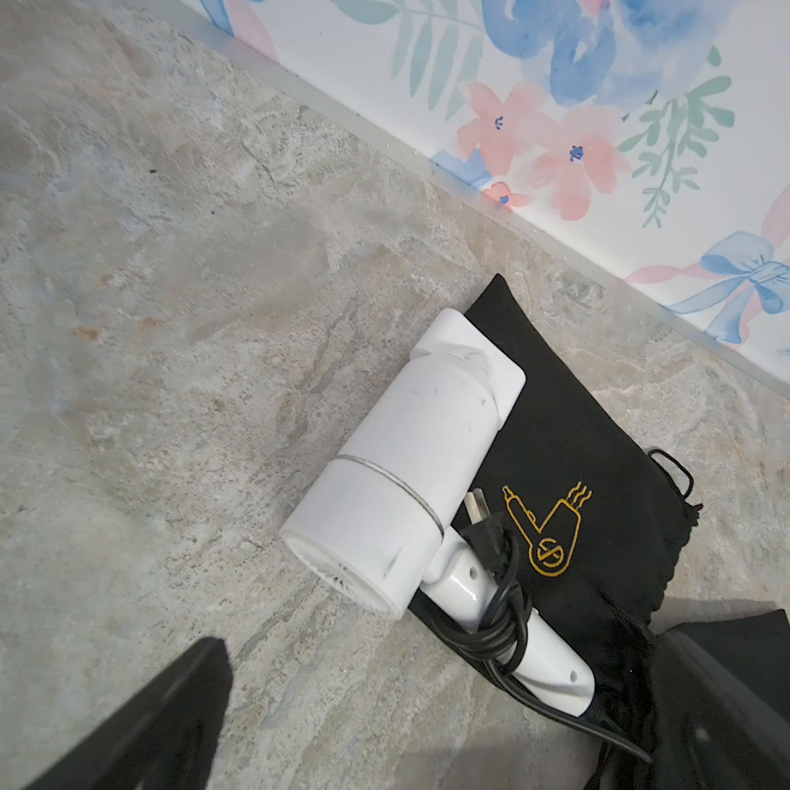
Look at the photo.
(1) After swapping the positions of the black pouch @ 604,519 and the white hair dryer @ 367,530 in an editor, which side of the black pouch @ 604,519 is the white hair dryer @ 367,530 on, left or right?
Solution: Right.
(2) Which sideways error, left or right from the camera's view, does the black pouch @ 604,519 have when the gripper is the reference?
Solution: Right.
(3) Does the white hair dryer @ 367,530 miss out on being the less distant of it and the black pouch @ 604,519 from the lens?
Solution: No.
